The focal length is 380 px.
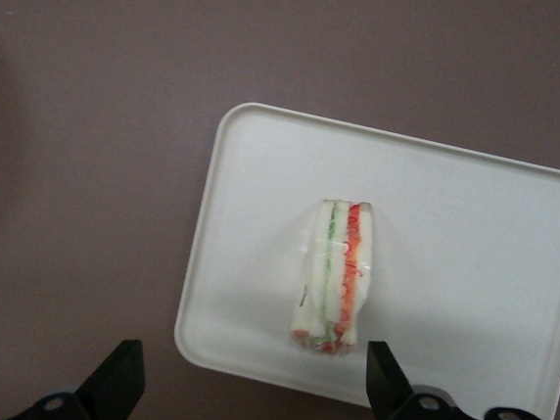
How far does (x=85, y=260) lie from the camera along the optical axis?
39.4 cm

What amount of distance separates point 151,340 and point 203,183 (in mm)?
170

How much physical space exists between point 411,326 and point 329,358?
3.45 inches

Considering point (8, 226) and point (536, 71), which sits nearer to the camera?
point (536, 71)

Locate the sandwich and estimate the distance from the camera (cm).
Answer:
(335, 278), 32.3 cm

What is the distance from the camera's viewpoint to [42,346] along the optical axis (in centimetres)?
39.6

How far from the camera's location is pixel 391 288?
14.60 inches

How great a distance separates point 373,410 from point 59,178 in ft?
1.27

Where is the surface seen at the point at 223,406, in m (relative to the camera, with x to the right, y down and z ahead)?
(-0.058, 0.202, 0.382)

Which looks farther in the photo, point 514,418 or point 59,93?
point 59,93

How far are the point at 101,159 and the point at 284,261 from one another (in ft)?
0.71

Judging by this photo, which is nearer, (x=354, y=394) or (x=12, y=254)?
(x=354, y=394)

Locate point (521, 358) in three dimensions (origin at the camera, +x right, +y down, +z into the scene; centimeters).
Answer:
(23.7, 14.6, 36.1)

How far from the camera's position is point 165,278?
1.273 feet

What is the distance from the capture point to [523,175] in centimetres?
36.4

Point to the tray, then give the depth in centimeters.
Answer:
(459,249), 36.7 centimeters

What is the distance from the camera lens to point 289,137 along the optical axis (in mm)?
380

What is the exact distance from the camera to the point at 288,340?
1.235 feet

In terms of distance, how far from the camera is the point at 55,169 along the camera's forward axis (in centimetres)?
39.7
